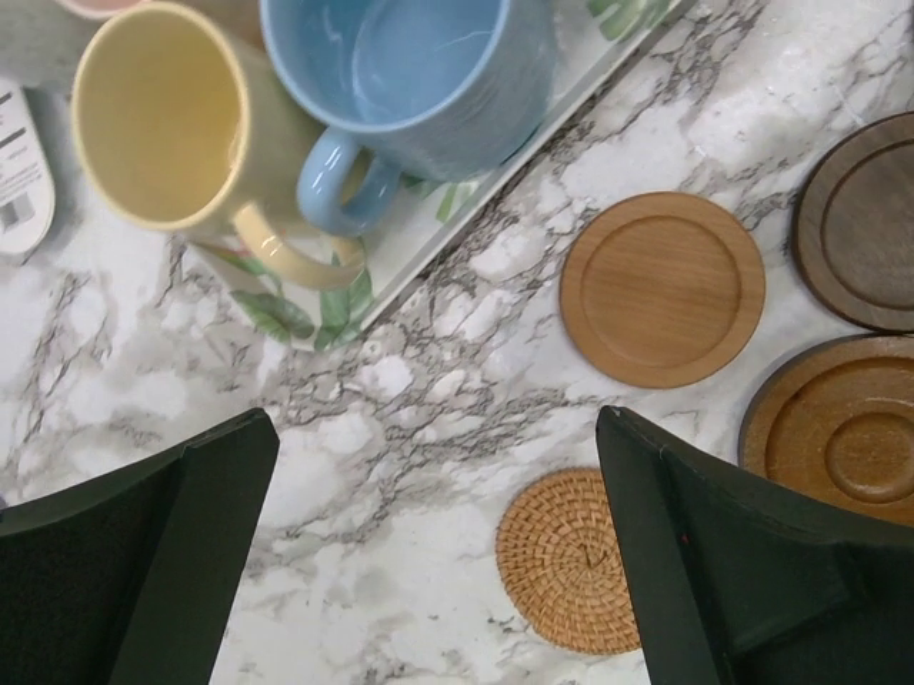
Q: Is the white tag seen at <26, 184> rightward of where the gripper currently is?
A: No
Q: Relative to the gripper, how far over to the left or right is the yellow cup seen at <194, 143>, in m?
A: 0.119 m left
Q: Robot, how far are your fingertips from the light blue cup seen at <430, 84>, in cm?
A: 18.3 cm
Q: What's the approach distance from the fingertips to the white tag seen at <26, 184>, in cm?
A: 20.5 cm
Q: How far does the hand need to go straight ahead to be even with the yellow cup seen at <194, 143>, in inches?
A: 6.5 in
